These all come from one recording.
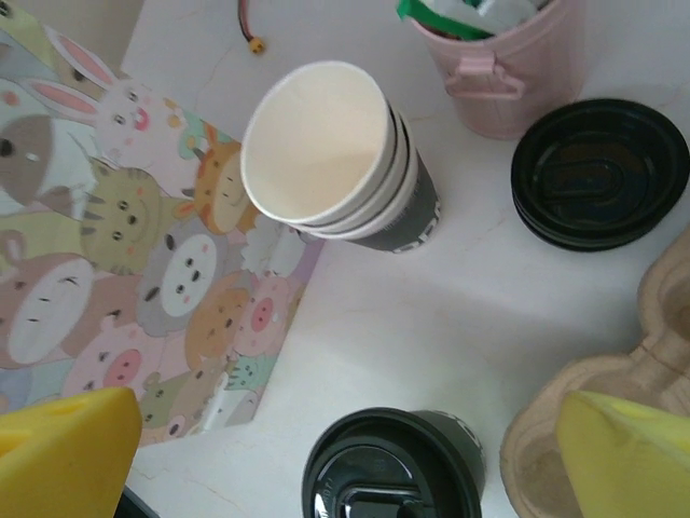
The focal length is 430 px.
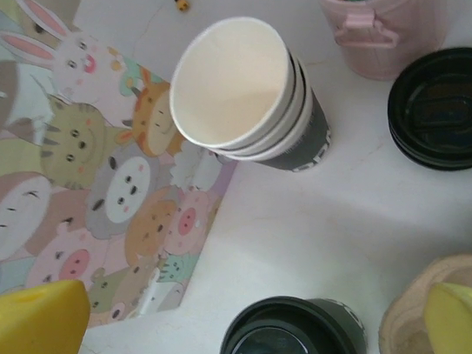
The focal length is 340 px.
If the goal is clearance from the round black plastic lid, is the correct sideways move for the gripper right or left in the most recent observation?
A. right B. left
B.
